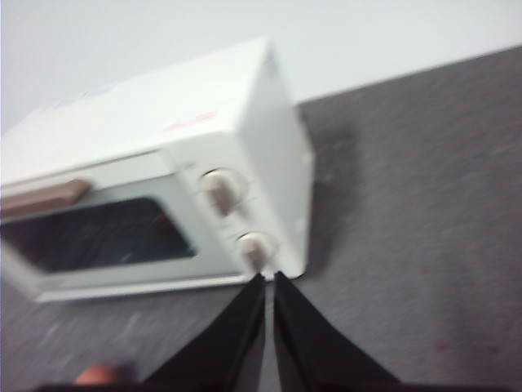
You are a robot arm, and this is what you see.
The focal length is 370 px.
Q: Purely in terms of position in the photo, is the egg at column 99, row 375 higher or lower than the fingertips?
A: lower
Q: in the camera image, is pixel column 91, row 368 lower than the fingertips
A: yes
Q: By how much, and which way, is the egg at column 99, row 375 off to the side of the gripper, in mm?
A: left: 161 mm
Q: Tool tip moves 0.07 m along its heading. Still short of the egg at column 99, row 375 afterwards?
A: yes
